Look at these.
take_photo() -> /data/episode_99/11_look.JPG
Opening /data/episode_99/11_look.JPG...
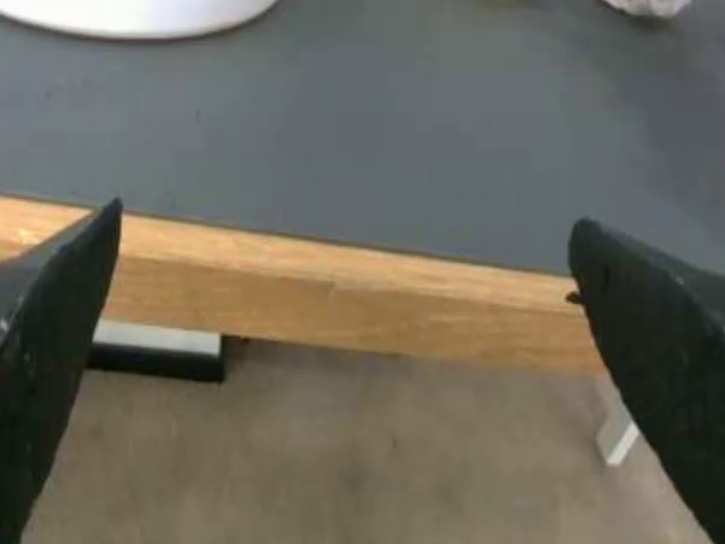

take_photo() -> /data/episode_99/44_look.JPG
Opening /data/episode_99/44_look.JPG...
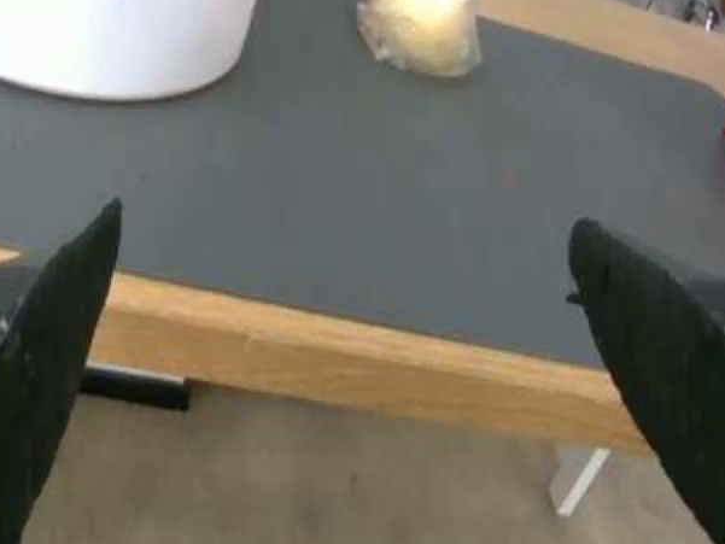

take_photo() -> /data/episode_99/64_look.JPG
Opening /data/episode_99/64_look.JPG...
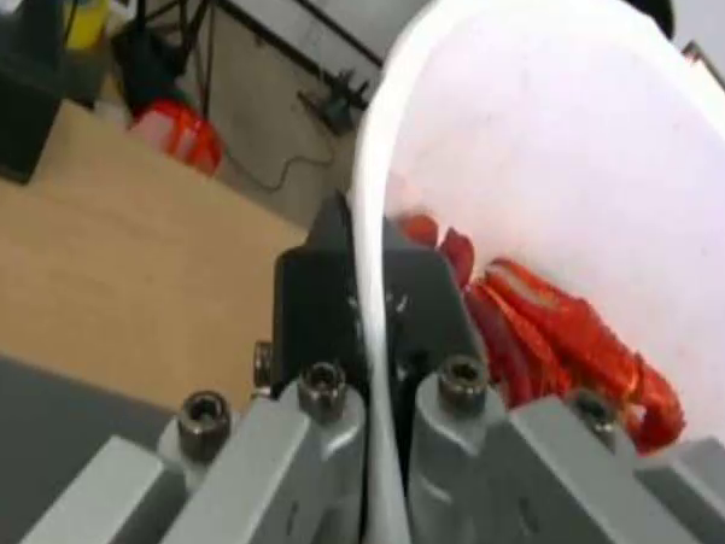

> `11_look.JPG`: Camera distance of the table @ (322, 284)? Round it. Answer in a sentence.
The z-distance from the camera to the table @ (322, 284) is 20 cm.
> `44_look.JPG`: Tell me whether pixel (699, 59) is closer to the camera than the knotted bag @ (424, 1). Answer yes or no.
no
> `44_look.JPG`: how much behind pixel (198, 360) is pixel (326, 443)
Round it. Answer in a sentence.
Along the optical axis, pixel (326, 443) is offset behind pixel (198, 360) by 96 cm.
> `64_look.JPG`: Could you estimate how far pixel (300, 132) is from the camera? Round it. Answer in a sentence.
From where the picture was taken, pixel (300, 132) is about 287 cm away.
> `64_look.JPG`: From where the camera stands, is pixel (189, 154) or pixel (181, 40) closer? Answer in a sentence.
Between pixel (189, 154) and pixel (181, 40), the one that comes first in depth is pixel (189, 154).
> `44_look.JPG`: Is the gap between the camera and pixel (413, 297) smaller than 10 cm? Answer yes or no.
no
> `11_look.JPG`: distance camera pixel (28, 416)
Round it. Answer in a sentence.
Pixel (28, 416) is at a depth of 8 cm.
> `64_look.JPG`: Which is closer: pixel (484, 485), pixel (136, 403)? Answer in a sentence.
Pixel (484, 485) and pixel (136, 403) differ in depth, and the closer of them is pixel (484, 485).
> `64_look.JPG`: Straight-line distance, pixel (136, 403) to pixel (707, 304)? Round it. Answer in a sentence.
In the real scene, pixel (136, 403) and pixel (707, 304) are separated by 41 cm, point to point.
